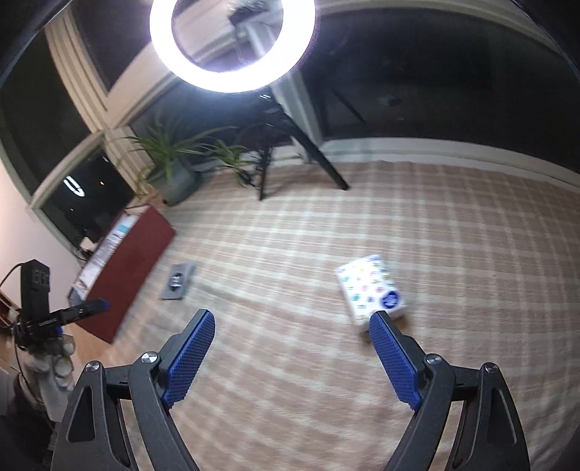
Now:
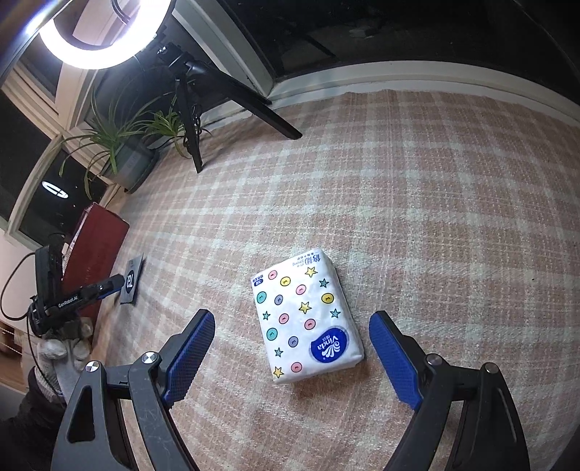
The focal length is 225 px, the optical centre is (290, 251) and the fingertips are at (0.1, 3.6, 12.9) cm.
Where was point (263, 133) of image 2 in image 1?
[317, 181]
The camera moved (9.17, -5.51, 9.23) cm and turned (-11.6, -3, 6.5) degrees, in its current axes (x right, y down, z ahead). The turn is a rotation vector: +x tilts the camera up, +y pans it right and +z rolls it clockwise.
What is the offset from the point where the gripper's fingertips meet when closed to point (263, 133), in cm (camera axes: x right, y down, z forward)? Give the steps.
Same point in image 1: (317, 181)
Lens distortion: too large to triangulate
Depth by eye ~ 28.6 cm
Right of the camera ~ -3.9 cm
Down from the camera ~ -16.7 cm
From the fingertips = (right, down, depth) - fingertips = (-3.9, -16.7, 28.6) - (0.1, 3.6, 12.9) = (-4.0, -20.3, 15.7) cm
Between the fingers? no
